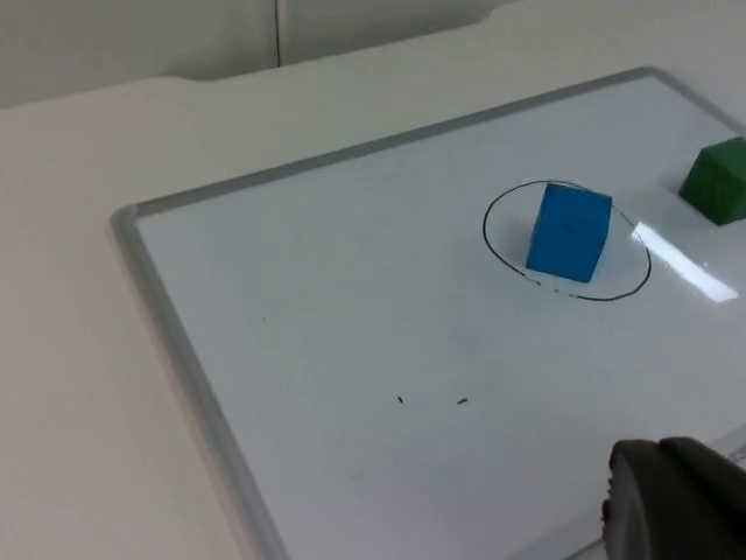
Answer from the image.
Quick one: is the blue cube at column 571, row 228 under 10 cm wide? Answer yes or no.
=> Yes.
